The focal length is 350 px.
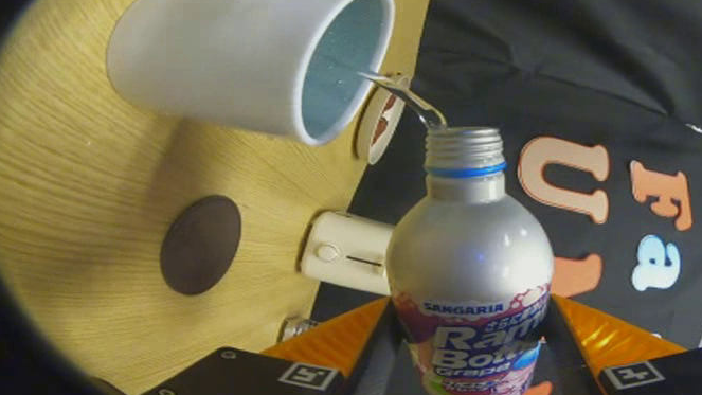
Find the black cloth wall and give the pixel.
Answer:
[623, 16]

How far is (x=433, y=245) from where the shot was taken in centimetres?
10.7

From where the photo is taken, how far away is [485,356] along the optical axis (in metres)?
0.109

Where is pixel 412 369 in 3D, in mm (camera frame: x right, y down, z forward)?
(113, 472, 732)

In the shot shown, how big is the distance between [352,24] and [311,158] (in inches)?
12.96

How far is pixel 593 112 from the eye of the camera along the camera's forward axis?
800 millimetres

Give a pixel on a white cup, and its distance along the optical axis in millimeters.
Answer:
(244, 53), 63 millimeters

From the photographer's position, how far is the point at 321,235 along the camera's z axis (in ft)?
1.632

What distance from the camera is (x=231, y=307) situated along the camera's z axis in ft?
1.084

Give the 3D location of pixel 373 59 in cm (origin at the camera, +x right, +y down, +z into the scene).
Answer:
(0.5, -5.0, 10.4)

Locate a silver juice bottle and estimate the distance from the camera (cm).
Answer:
(471, 249), 10.0 cm

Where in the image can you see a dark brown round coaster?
(200, 246)

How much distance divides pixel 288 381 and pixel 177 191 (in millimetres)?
150

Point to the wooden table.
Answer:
(84,184)

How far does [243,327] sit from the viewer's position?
1.238ft

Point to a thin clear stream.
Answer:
(401, 91)

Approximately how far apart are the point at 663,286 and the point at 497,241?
101.9cm

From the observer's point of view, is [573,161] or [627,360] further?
[573,161]

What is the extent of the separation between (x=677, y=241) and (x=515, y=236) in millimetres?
1053

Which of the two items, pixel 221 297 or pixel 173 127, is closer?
pixel 173 127

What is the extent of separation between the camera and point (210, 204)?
235mm

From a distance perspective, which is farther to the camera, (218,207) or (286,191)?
(286,191)

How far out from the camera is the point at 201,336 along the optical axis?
0.904 ft
